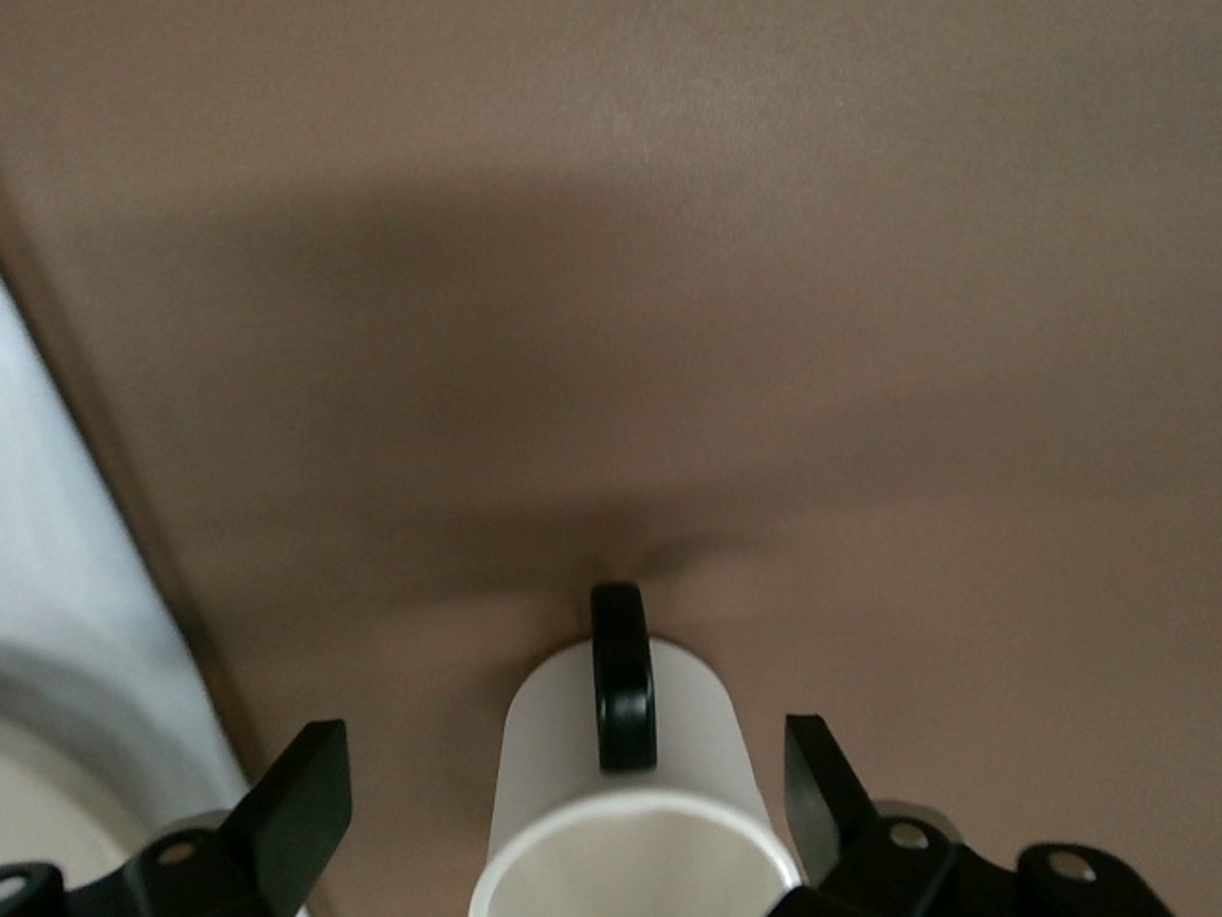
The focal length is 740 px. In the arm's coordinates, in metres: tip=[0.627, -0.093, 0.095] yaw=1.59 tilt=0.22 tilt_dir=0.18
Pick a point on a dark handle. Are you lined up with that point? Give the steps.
Dark handle: pixel (617, 610)
Spot straight below the gripper: (571, 535)
Gap right in the picture ≈ 0.014 m
Gap up in the picture ≈ -0.009 m
Picture right, in the arm's axes = (cos(yaw), sin(yaw)) = (cos(1.59), sin(1.59)) = (-0.019, 1.000)
Picture up, in the arm's axes = (-sin(yaw), cos(yaw)) = (-1.000, -0.019)
Move = gap right × picture right + gap up × picture up = 0.014 × (-0.019, 1.000) + (-0.009) × (-1.000, -0.019) = (0.009, 0.014) m
Goal = tip + move = (0.627, -0.093) + (0.009, 0.014) = (0.636, -0.079) m
Length of the move = √(0.009² + 0.014²) = 0.017 m
Lined up (within 0.02 m)? 0.017 < 0.02, so yes
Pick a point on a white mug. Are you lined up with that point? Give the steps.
White mug: pixel (673, 839)
Spot straight below the gripper: (571, 535)
Gap right in the picture ≈ 0.028 m
Gap up in the picture ≈ -0.063 m
Picture right, in the arm's axes = (cos(yaw), sin(yaw)) = (cos(1.59), sin(1.59)) = (-0.019, 1.000)
Picture up, in the arm's axes = (-sin(yaw), cos(yaw)) = (-1.000, -0.019)
Move = gap right × picture right + gap up × picture up = 0.028 × (-0.019, 1.000) + (-0.063) × (-1.000, -0.019) = (0.062, 0.029) m
Goal = tip + move = (0.627, -0.093) + (0.062, 0.029) = (0.689, -0.064) m
Length of the move = √(0.062² + 0.029²) = 0.068 m
Lined up (within 0.02 m)? 0.068 ≥ 0.02, so no
